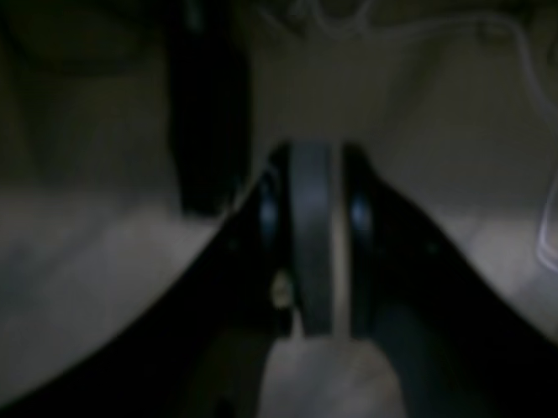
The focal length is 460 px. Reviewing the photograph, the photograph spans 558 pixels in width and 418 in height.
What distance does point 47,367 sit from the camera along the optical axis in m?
1.058

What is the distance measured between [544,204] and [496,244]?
11.1 centimetres

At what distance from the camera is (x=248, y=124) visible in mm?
761

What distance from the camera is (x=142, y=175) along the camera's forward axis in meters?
0.835

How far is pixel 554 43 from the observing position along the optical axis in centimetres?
64.6

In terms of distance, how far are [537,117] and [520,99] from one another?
43mm

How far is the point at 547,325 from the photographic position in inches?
34.22

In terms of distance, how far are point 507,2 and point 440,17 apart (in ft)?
0.321

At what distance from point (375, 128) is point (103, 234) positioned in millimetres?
535

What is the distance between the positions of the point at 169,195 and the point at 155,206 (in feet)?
0.121

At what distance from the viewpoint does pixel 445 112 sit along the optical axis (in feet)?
2.348

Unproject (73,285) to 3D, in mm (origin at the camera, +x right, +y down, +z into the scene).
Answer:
(-398, 151, 957)

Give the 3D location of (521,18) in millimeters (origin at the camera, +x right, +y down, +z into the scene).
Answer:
(356, -281, 639)

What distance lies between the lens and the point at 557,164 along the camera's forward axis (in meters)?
0.726

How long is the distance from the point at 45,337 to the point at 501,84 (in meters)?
1.007

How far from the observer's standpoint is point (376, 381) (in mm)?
909

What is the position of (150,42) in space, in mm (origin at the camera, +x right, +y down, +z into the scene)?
(-190, -252, 723)

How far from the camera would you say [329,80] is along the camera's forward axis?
0.719m
